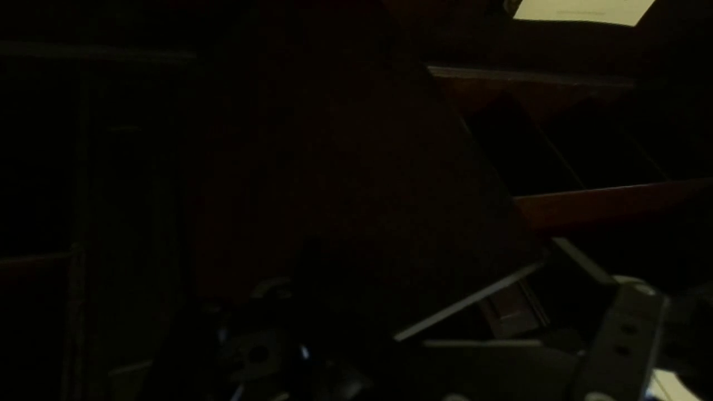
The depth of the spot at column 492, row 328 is 23.8 cm.
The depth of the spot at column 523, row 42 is 36.7 cm.
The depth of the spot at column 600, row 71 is 44.1 cm.
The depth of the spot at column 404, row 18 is 30.6 cm.
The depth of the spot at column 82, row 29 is 24.0 cm.
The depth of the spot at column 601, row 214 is 40.1 cm.
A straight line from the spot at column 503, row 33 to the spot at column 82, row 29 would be 31.0 cm long.
